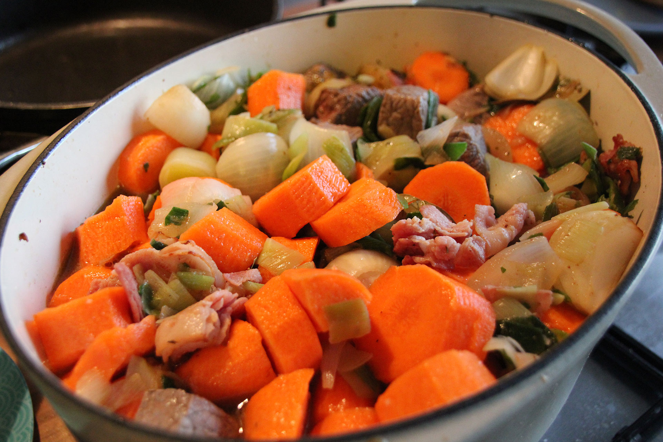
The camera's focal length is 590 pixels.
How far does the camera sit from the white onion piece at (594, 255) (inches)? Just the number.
7.9

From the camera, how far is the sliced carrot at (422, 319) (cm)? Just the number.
19.0

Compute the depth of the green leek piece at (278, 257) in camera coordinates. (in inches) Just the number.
8.9

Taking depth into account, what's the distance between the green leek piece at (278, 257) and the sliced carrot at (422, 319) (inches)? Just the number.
2.5

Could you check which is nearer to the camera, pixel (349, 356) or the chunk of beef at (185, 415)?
chunk of beef at (185, 415)

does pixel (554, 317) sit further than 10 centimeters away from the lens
yes

